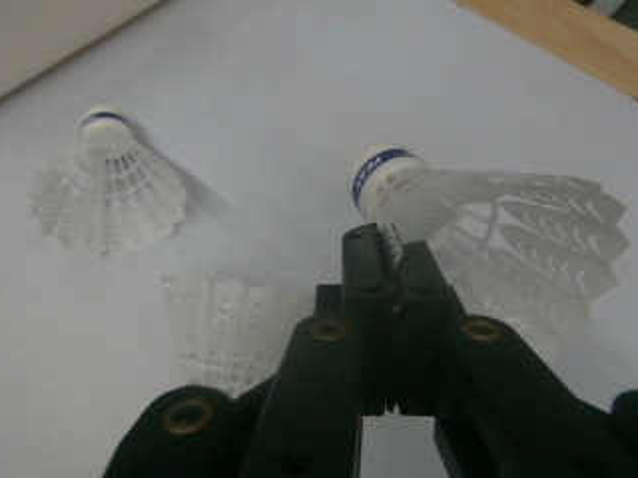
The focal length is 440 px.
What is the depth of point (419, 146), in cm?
25.8
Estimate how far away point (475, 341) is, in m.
0.07
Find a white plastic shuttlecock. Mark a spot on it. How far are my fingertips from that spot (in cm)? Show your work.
Where the fingertips would meet: pixel (370, 263), depth ≈ 11.2 cm
White plastic shuttlecock: pixel (108, 194), depth ≈ 22.8 cm
Ahead = object depth - fingertip depth = 22.8 - 11.2 = 11.6 cm
Right of the fingertips ≈ -12.9 cm
Down from the fingertips ≈ -3.0 cm
Total distance = sqrt(ahead^2 + right^2 + down^2) = sqrt(11.6^2 + (-12.9)^2 + (-3.0)^2) = 17.6 cm
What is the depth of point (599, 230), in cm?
11.5
